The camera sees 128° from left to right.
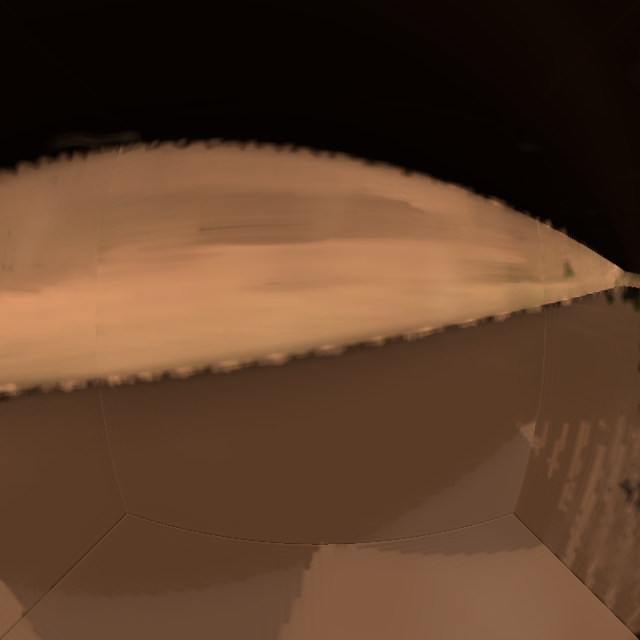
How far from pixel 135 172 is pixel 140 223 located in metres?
0.018

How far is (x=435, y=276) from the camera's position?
0.458 feet

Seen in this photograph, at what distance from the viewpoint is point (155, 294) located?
0.084 metres

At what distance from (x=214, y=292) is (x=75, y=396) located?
61mm

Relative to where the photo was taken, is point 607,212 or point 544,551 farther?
point 607,212

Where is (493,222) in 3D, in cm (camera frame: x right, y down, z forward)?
(11.5, -6.5, 15.8)

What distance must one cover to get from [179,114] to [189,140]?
0.020 meters

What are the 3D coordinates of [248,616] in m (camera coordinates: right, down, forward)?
(-0.008, 0.035, 0.020)

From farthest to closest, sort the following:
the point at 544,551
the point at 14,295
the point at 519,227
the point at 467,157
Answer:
the point at 519,227 → the point at 467,157 → the point at 14,295 → the point at 544,551

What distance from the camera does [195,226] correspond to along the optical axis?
85 millimetres

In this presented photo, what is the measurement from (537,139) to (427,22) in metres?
0.061

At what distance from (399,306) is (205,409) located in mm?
97

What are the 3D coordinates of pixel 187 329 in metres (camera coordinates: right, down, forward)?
(-0.046, 0.003, 0.091)

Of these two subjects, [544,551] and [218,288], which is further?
[218,288]

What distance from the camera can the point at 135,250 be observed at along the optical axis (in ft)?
0.255

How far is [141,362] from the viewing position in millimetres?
85

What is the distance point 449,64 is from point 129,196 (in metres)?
0.096

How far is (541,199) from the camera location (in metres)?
0.126

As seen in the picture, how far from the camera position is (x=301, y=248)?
4.10 inches

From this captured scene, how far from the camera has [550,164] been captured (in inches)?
2.90

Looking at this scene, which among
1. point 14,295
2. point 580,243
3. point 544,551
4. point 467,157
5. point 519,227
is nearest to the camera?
point 544,551

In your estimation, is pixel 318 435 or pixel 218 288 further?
pixel 218 288

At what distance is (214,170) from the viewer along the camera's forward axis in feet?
0.275
